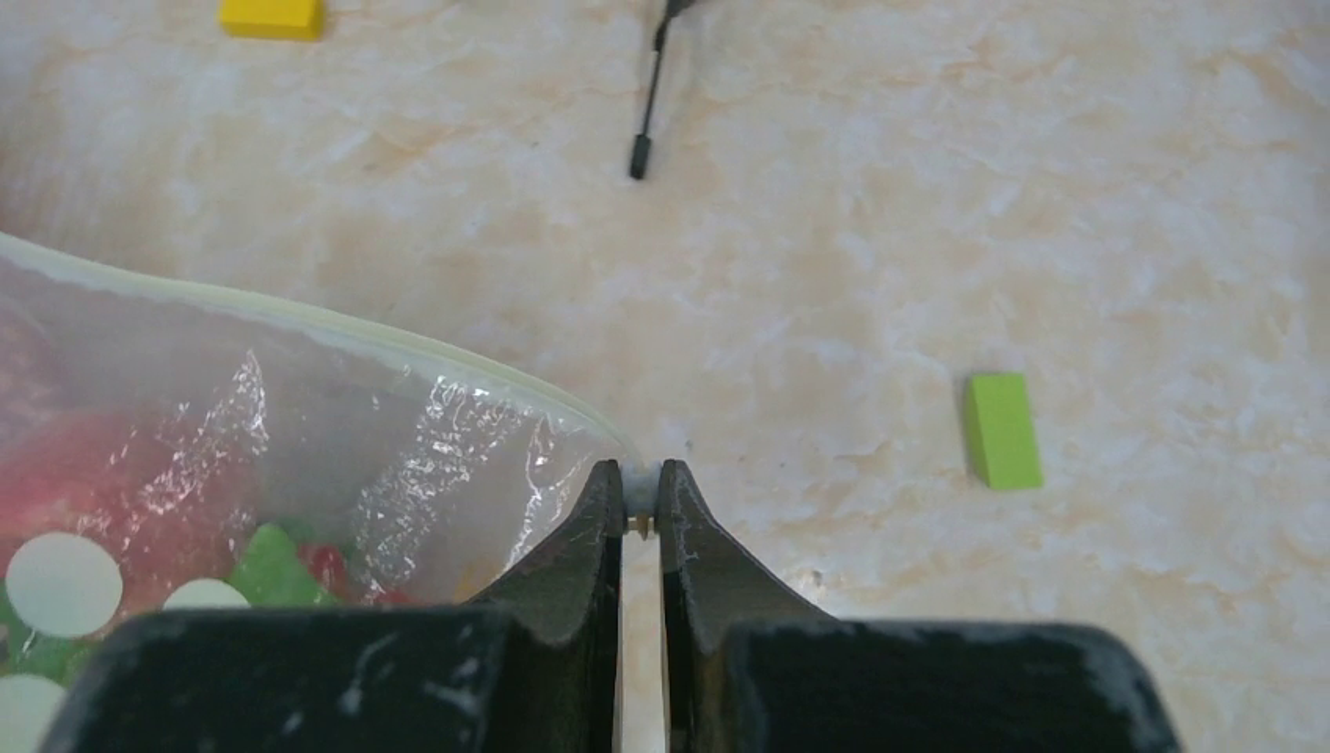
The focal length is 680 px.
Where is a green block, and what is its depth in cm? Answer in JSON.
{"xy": [999, 427], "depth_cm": 31.4}
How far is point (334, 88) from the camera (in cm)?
36.6
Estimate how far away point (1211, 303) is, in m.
0.35
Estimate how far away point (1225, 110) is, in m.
0.38
